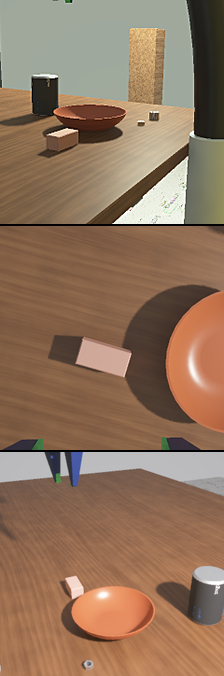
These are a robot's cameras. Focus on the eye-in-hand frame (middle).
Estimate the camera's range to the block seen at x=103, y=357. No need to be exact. Roughly 41 cm.
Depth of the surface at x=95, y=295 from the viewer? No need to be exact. Estimated at 43 cm.
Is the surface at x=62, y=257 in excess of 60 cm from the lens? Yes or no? No
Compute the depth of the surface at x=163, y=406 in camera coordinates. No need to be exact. Roughly 44 cm from the viewpoint.
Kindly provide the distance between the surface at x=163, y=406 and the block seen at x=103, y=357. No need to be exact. About 11 cm.
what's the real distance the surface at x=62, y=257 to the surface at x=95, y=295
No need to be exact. Around 6 cm, point to point.
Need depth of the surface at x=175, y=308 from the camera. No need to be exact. Maybe 43 cm.
